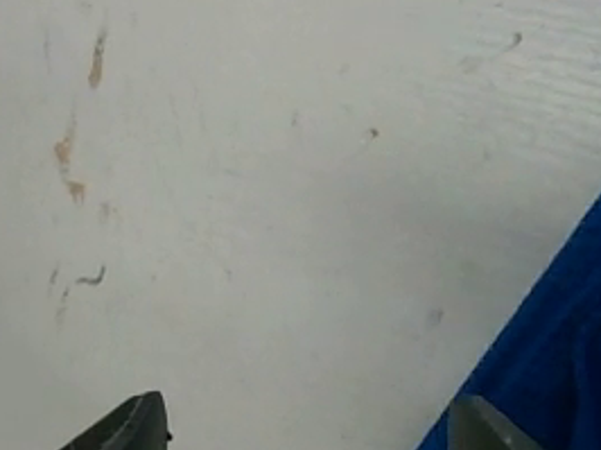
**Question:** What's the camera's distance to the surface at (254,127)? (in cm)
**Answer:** 23.6 centimeters

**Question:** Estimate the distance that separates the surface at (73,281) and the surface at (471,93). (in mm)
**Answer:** 153 millimeters

